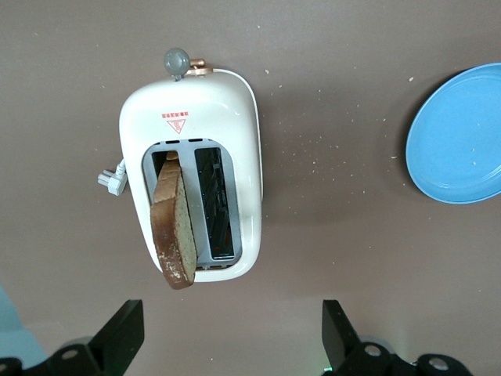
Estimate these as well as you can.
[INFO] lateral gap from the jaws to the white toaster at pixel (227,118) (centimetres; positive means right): -1.3
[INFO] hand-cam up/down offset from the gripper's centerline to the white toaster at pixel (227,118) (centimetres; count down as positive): -11.8
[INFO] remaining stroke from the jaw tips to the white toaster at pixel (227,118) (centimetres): 12.1
